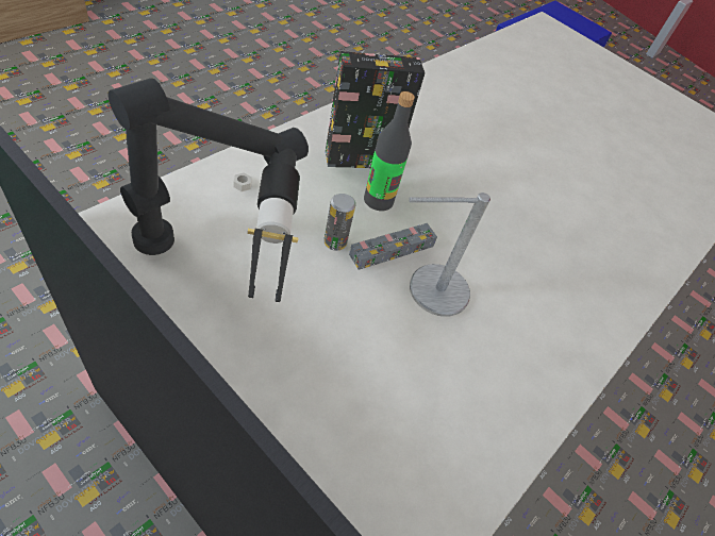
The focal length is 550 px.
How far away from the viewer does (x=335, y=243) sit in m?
1.21

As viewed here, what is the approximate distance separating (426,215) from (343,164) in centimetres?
25.0

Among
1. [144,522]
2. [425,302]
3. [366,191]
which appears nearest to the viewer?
[425,302]

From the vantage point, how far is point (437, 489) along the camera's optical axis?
3.079ft

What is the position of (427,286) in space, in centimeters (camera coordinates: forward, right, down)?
(119.2, 15.2, 4.0)

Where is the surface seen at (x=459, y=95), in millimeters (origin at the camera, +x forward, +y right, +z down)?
(1703, 317, -539)

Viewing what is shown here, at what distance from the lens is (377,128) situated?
4.329 ft

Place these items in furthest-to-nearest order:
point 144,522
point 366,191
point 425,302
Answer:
point 144,522, point 366,191, point 425,302

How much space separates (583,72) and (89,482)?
6.684ft

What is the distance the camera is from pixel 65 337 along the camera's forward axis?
5.798 feet

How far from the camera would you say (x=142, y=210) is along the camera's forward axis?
103.5 cm

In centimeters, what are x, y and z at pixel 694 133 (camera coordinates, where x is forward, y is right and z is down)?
(180.1, 112.3, -44.9)

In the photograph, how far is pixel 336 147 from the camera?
4.428 ft

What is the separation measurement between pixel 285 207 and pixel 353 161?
1.626ft

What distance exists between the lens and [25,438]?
1.56 meters

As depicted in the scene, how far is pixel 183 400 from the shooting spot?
79.5 centimetres

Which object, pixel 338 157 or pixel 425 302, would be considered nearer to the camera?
pixel 425 302

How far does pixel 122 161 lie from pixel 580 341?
6.282 feet

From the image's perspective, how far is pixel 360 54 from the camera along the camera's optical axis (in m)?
1.22

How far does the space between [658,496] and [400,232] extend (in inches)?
51.39

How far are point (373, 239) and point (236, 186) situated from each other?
35.1 cm
